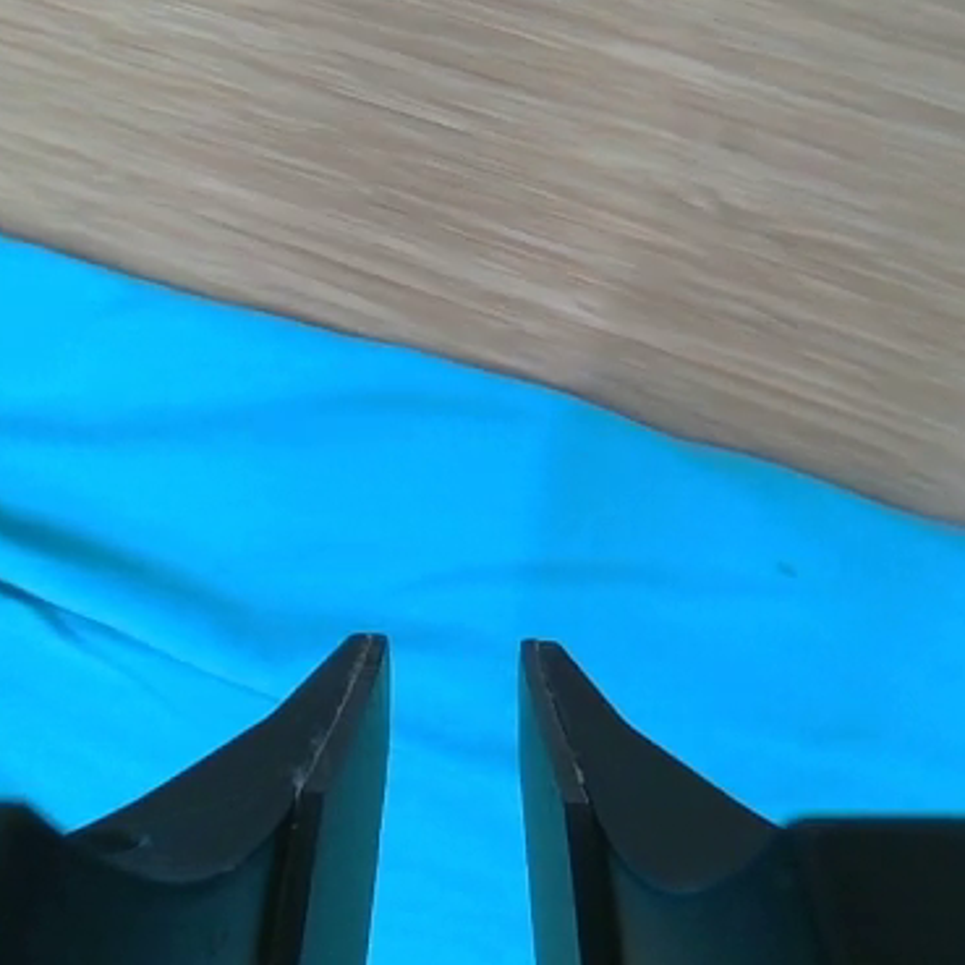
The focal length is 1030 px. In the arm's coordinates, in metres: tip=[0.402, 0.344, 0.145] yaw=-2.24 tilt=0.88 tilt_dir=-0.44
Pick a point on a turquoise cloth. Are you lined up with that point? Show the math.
Turquoise cloth: at (1, 516)
Spot straight below the gripper: (580, 592)
Gap right in the picture: about -0.169 m
Gap up in the picture: about 0.018 m
Picture right, in the arm's axes = (cos(yaw), sin(yaw)) = (cos(-2.24), sin(-2.24)) = (-0.620, -0.784)
Picture up, in the arm's axes = (-sin(yaw), cos(yaw)) = (0.784, -0.620)
Move = gap right * picture right + gap up * picture up = -0.169 * (-0.620, -0.784) + 0.018 * (0.784, -0.620) = (0.119, 0.121) m
Target = tip + move = (0.402, 0.344) + (0.119, 0.121) = (0.521, 0.465) m
Distance to move = sqrt(0.119^2 + 0.121^2) = 0.170 m
Lined up (within 0.02 m)? 0.170 >= 0.02, so no
